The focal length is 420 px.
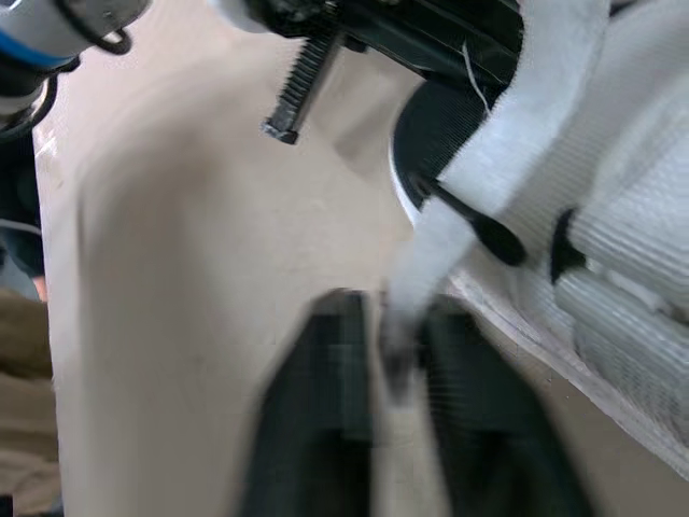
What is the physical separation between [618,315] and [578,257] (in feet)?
0.036

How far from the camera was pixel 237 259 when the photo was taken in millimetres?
208

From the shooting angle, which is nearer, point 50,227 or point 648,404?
point 648,404

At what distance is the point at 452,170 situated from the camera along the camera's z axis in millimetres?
76

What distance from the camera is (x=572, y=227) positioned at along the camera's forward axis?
0.230 feet

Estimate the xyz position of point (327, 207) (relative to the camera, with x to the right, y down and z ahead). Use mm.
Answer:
(-9, -24, 193)

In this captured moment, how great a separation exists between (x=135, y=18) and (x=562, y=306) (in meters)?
0.257

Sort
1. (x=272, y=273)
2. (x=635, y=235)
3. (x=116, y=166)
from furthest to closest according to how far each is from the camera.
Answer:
(x=116, y=166), (x=272, y=273), (x=635, y=235)

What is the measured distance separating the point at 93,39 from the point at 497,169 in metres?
0.233

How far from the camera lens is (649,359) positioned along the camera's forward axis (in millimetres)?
62

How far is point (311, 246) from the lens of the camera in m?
0.189

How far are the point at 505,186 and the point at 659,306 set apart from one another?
2.9cm

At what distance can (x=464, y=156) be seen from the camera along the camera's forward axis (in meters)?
0.076

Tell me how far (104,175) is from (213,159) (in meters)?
0.114

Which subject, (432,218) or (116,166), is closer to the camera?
(432,218)

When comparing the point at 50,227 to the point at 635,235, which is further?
the point at 50,227

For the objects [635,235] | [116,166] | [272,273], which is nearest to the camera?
[635,235]

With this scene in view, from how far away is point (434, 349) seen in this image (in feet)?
0.230

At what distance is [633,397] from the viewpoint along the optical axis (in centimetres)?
7.1

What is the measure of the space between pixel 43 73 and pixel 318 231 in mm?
185

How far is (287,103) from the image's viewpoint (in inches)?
6.10

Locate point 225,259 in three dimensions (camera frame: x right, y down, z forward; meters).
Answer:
(-0.061, 0.000, 0.213)

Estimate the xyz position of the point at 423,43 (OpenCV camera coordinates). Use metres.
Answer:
(0.021, -0.060, 0.116)
